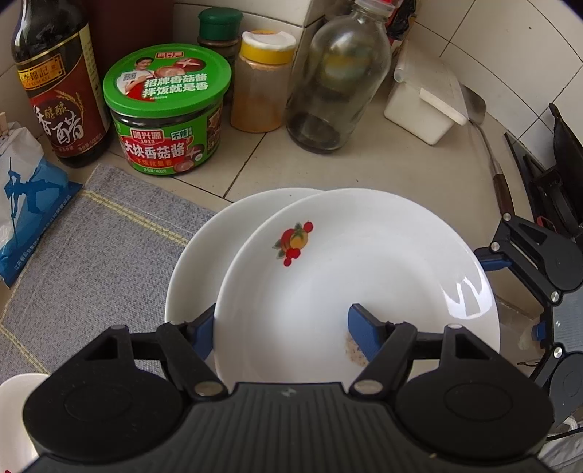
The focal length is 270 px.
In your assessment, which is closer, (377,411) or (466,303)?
(377,411)

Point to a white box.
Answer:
[426, 106]

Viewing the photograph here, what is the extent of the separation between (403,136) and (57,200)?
1.299 feet

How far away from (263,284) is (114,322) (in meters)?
0.11

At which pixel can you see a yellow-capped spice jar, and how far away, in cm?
(262,80), 20.8 cm

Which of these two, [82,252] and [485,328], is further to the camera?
[82,252]

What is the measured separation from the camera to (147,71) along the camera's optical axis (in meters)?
0.16

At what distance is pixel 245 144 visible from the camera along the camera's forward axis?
249mm

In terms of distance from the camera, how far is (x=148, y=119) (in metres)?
0.15

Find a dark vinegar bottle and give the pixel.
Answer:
(58, 84)

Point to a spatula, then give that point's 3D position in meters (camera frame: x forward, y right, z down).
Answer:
[488,146], at (0.371, 0.362, -0.179)

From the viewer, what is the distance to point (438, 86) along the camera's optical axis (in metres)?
0.28

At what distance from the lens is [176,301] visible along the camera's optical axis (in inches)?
5.57

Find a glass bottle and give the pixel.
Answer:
(335, 76)

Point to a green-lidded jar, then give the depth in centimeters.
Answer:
[168,109], 15.0 centimeters

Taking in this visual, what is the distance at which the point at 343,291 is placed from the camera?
0.16 meters

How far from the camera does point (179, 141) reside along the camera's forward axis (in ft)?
0.60

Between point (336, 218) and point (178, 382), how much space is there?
0.13 meters

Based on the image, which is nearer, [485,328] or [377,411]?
[377,411]

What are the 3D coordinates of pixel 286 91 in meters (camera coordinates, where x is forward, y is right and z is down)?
(0.227, -0.002, -0.144)

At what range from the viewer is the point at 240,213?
17.3 cm

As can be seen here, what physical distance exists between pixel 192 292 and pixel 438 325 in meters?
0.16

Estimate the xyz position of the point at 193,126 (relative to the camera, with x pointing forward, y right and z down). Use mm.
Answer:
(178, -70, -87)
